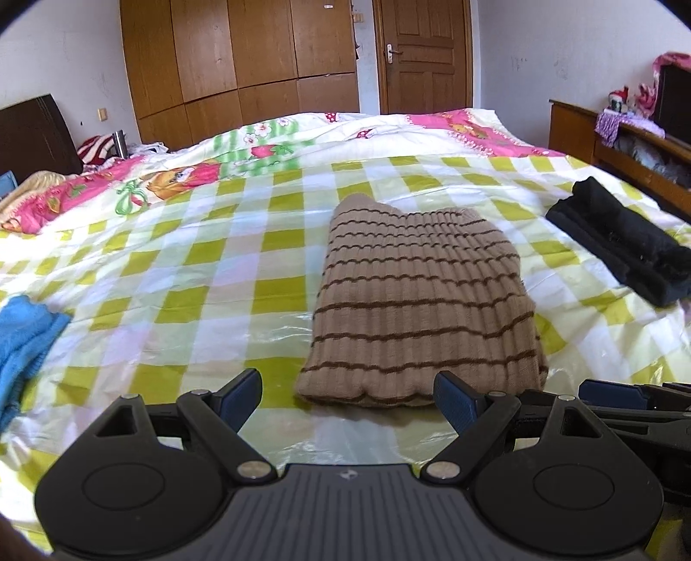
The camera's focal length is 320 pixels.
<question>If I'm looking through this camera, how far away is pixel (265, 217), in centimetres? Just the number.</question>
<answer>45.4</answer>
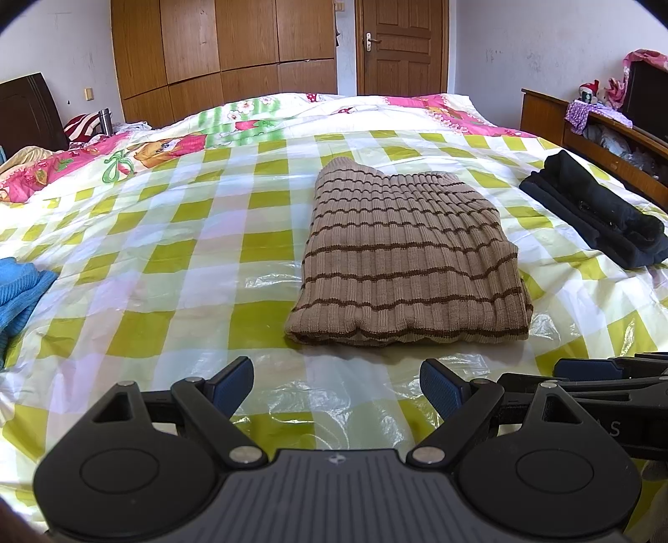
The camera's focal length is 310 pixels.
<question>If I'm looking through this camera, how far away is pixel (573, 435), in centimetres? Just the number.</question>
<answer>5.3</answer>
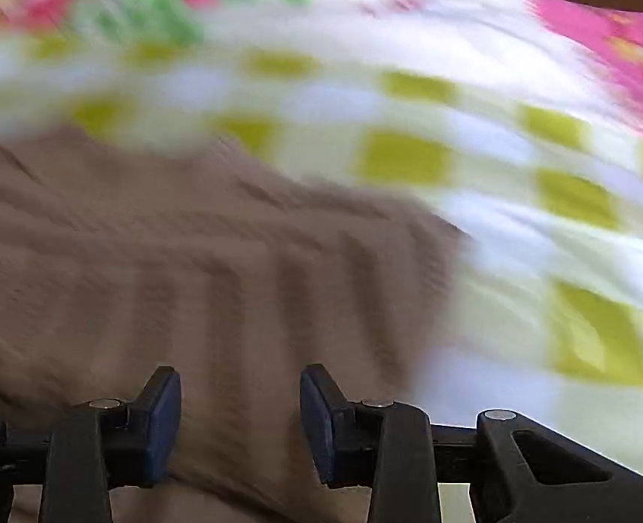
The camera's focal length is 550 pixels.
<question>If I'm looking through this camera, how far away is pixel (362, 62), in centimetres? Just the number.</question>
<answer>43.3</answer>
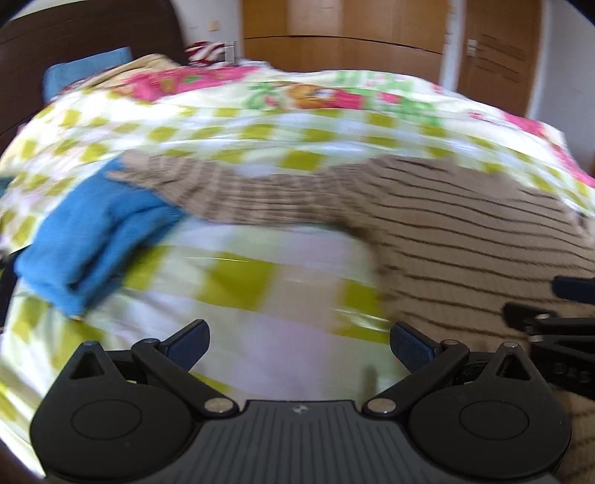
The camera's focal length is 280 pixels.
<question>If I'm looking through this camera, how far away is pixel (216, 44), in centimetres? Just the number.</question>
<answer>119.0</answer>
